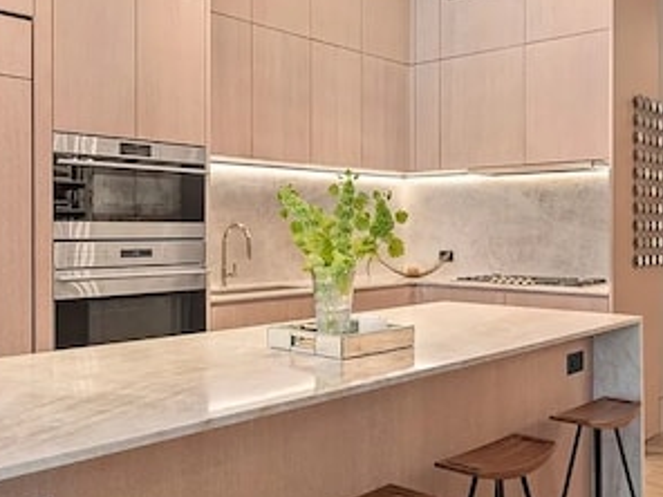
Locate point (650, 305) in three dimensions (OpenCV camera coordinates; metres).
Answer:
(2.00, 0.36, 4.86)

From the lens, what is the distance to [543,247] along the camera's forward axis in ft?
16.8

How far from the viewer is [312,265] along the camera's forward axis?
2283mm

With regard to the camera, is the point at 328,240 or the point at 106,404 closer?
the point at 106,404

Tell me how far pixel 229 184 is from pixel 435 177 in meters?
1.60

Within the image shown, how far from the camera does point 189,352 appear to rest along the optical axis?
92.3 inches

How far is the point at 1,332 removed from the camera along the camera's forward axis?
327 cm

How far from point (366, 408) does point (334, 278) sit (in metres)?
0.38

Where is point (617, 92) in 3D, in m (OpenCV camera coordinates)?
(1.67, -0.91, 4.55)

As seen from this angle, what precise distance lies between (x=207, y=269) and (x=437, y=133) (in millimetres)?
2140

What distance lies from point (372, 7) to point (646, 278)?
2.53m

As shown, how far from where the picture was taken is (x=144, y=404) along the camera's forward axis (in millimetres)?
1682

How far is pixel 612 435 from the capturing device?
10.5 ft

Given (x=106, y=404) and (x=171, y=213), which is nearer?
(x=106, y=404)

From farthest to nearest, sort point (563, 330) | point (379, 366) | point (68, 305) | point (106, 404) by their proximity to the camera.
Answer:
point (68, 305), point (563, 330), point (379, 366), point (106, 404)

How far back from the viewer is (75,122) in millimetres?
3498

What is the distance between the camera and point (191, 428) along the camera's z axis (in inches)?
60.4

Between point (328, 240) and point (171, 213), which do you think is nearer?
point (328, 240)

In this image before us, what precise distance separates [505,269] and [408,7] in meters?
1.99

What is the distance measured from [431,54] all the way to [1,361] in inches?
158

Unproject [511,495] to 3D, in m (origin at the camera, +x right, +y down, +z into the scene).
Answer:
(0.65, 0.89, 2.85)

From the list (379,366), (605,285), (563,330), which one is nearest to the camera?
(379,366)

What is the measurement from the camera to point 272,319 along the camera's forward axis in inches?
177
